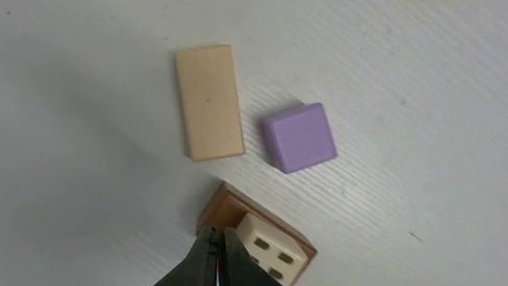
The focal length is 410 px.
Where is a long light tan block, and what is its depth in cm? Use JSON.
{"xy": [207, 75], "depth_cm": 21.3}
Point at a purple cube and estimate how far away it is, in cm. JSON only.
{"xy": [298, 137], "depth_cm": 20.4}
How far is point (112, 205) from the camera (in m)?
0.233
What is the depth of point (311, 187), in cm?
23.8
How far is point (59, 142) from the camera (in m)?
0.227
